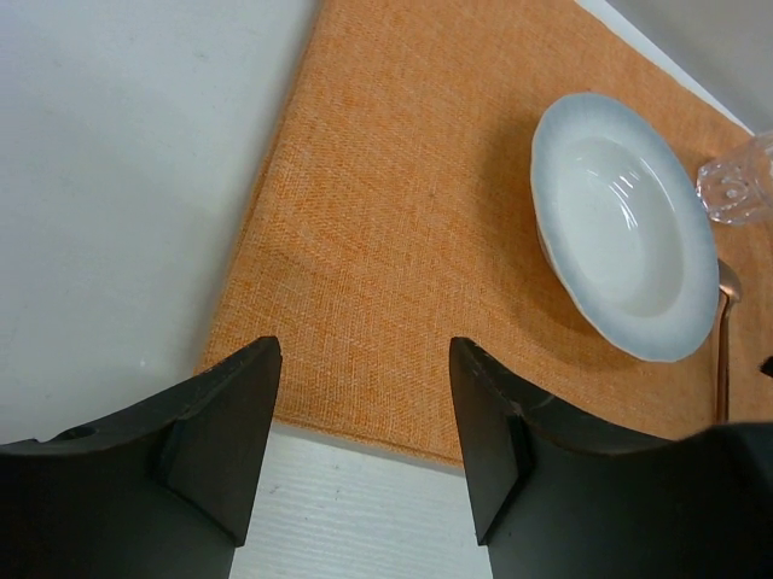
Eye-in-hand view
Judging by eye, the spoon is 39.3cm from the camera.
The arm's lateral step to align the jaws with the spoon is 29.1cm to the right.
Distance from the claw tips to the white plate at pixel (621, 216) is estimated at 27.4cm.
